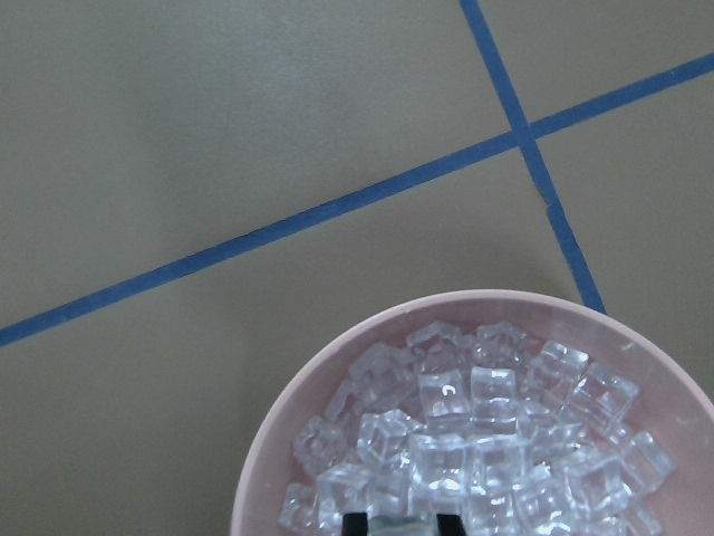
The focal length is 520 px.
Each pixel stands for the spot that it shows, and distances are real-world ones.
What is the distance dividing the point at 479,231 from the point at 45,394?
271 millimetres

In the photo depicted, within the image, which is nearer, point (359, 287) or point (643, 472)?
point (643, 472)

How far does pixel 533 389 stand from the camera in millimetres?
241

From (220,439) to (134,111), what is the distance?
0.659ft

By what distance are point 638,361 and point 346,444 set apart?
0.439 ft

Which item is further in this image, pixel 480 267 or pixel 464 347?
pixel 480 267

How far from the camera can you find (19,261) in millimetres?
307

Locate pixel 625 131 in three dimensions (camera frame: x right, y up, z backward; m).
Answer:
(0.154, 0.078, -0.298)

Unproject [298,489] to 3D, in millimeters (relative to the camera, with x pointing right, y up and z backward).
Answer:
(-28, -105, -244)

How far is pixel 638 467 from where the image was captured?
0.234 m

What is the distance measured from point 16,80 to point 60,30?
0.041 m

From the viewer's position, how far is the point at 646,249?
0.294m

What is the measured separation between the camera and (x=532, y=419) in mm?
239

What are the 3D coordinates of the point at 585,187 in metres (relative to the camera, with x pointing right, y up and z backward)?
(0.130, 0.046, -0.297)

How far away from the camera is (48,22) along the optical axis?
1.033 feet

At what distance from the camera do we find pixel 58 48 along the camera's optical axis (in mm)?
314

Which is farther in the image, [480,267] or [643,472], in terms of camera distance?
[480,267]

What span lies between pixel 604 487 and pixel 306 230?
19.8 cm

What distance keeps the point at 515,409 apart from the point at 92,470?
0.241 metres

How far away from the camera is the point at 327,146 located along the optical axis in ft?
0.997

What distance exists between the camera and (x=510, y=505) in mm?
231
